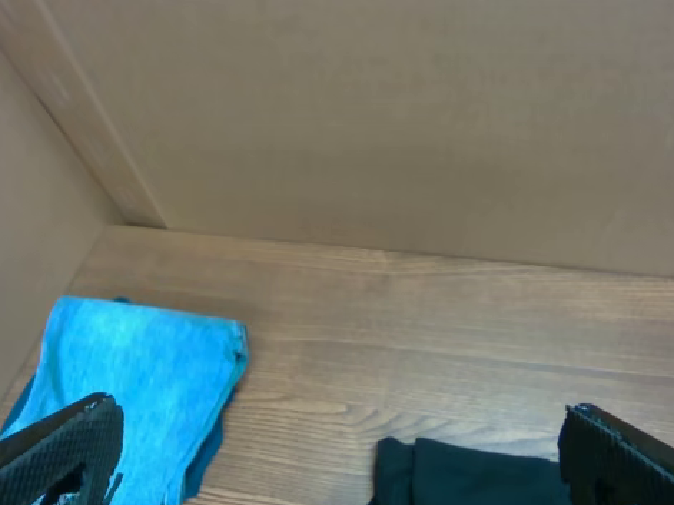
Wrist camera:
what is distance of pixel 653,36 to the camera
A: 609mm B: 413mm

B

Measured from the camera, is pixel 477,368 farther than pixel 123,209?
A: No B: Yes

A

Compared with pixel 16,43, is pixel 528,331 closer to the camera?
A: No B: Yes

A

Straight-line distance, pixel 653,36 to pixel 123,209?
A: 760mm B: 370mm C: 180mm

A

For my depth test, please say which of pixel 284,472 and pixel 465,22 is the farther object.
A: pixel 284,472 B: pixel 465,22

A

